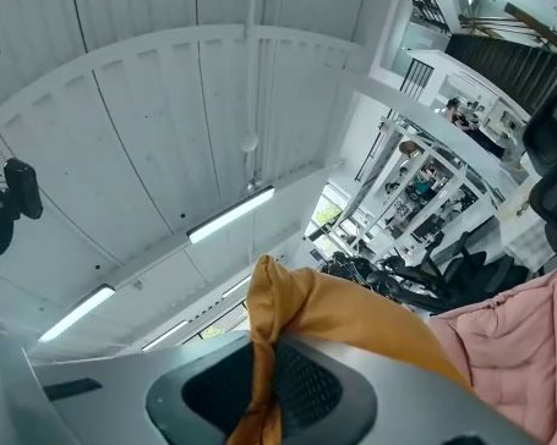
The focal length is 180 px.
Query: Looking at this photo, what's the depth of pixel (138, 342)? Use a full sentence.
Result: Looking through the camera, pixel (138, 342) is about 2.80 metres away.
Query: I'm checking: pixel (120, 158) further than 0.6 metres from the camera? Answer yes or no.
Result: yes
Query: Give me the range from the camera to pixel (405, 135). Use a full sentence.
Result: Measured from the camera, pixel (405, 135) is 1.59 metres away.
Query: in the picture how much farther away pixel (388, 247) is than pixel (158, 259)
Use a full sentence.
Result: The offset in depth of pixel (388, 247) relative to pixel (158, 259) is 0.61 metres.
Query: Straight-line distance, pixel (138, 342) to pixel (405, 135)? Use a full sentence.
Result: Measured in 3D, the distance from pixel (138, 342) to pixel (405, 135) is 5.51 metres.
